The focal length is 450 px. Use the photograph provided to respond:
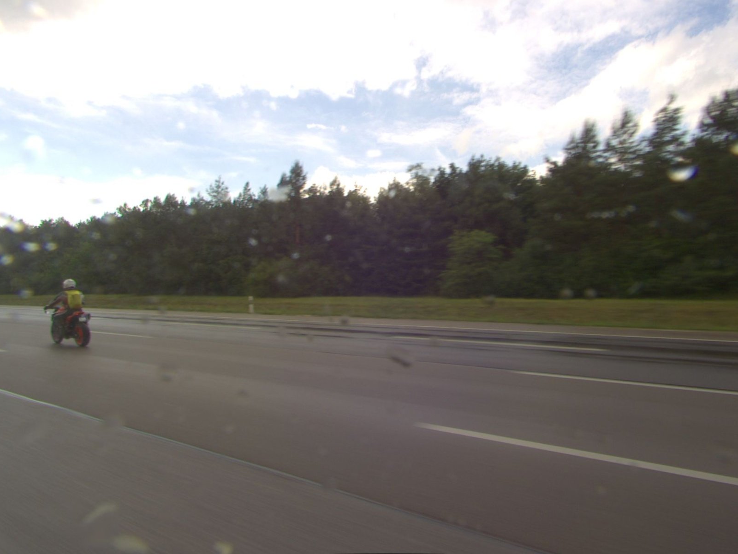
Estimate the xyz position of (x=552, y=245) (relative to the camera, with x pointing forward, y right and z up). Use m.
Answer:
(35.96, 14.83, 2.44)

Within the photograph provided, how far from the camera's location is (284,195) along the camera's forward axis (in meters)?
41.8

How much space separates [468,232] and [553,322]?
761 inches

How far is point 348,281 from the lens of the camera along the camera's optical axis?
136ft

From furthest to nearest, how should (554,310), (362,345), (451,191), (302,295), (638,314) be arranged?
(451,191) > (302,295) > (554,310) > (638,314) > (362,345)

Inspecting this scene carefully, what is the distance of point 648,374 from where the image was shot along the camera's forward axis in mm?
7729

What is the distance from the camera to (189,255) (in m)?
45.7

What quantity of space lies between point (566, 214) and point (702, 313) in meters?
13.2

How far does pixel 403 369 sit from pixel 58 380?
570cm

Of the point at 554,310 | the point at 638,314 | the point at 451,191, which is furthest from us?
the point at 451,191

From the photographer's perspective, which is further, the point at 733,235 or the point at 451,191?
the point at 451,191

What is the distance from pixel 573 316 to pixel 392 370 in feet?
53.5

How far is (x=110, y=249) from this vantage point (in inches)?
2276

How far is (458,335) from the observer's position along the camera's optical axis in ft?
46.4

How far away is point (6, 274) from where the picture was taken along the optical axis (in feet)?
222

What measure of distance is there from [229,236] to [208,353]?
3727cm

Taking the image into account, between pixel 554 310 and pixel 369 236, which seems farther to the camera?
pixel 369 236

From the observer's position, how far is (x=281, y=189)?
41869 millimetres

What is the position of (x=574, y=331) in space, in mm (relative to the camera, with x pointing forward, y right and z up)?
(15292, 7109, -1817)

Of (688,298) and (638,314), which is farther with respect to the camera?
(688,298)

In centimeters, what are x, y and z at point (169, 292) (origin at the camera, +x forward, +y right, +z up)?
(4868, -2103, -163)

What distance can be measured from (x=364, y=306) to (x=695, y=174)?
2026 centimetres

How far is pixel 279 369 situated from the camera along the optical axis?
27.5ft
